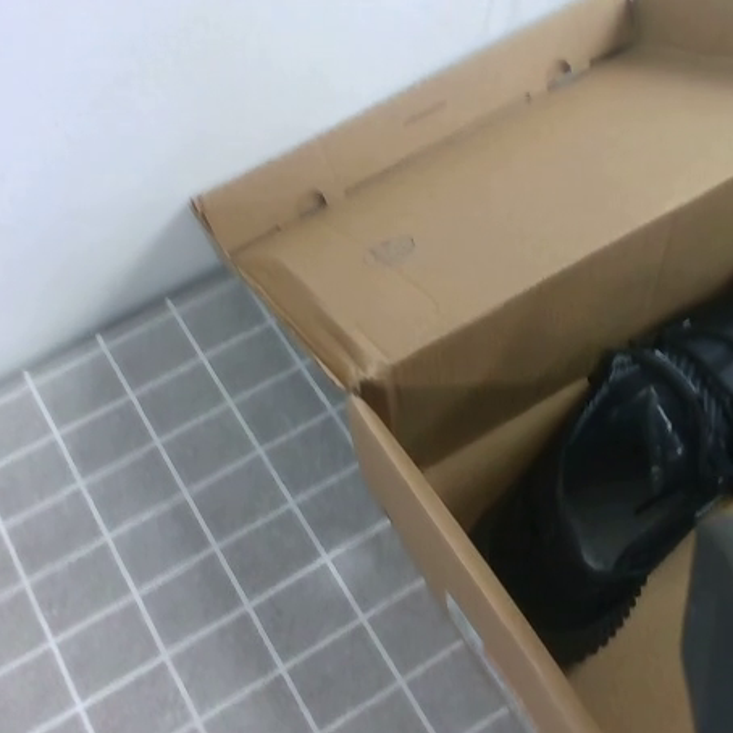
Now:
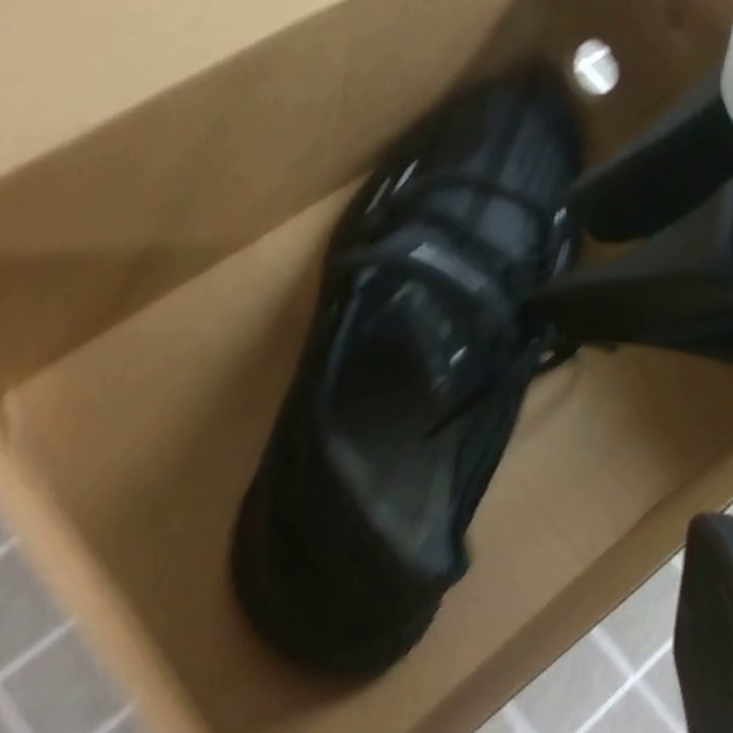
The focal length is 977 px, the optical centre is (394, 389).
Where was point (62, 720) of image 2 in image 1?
[448, 715]
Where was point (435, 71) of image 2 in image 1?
[732, 249]
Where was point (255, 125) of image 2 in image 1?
[598, 295]
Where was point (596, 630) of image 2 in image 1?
out of view
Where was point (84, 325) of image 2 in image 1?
[466, 434]
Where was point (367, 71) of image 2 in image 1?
[680, 254]
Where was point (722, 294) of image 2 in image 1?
out of view
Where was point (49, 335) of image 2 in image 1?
[444, 440]
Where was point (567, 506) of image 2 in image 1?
out of view
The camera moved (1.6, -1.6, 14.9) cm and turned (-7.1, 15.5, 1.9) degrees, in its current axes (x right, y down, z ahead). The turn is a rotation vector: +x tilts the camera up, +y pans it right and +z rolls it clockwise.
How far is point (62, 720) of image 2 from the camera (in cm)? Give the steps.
Match in image 1: (448, 715)
Lens distortion: small
Without the rotation = (448, 715) rotated by (7.1, -15.5, -1.9) degrees = (191, 592)
Disparity in x = 191 − 62 = 129 px
Pixels from centre = 191 − 394 = -203 px
Depth = (focal length × move right − pixels from centre × move ahead) ÷ disparity = (977 × 1.6 − (-203) × 14.9) ÷ 129 = (1563.2 − (-3024.7)) ÷ 129 = 4587.9 ÷ 129 = 35.6 cm
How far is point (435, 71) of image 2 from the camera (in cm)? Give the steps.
Match in image 1: (732, 249)
Lens distortion: small
Without the rotation = (732, 249) rotated by (7.1, -15.5, -1.9) degrees = (453, 126)
Disparity in y = 126 − 71 = 55 px
Pixels from centre = 126 − 389 = -263 px
Depth = (focal length × move down − pixels from centre × move ahead) ÷ disparity = (977 × (-1.6) − (-263) × 14.9) ÷ 55 = (-1563.2 − (-3918.7)) ÷ 55 = 2355.5 ÷ 55 = 42.8 cm
